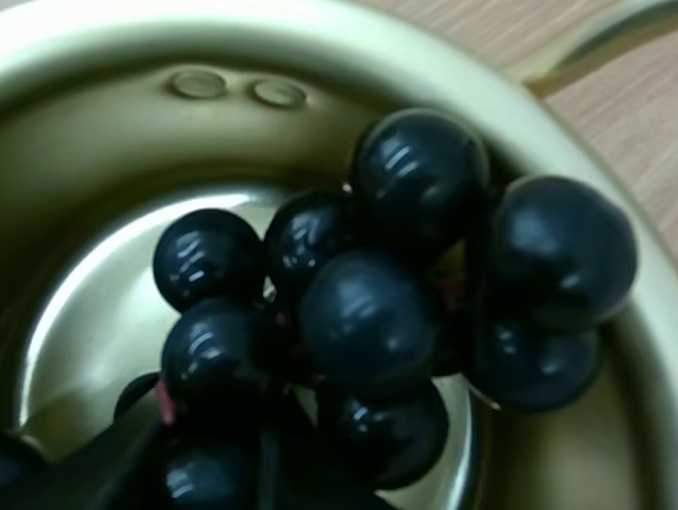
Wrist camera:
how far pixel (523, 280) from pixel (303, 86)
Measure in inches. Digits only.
1.8
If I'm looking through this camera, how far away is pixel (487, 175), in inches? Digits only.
3.4
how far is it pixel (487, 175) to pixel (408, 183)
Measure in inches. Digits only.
0.5
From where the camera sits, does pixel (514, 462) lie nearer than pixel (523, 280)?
Nope.
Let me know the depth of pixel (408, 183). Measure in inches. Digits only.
3.2
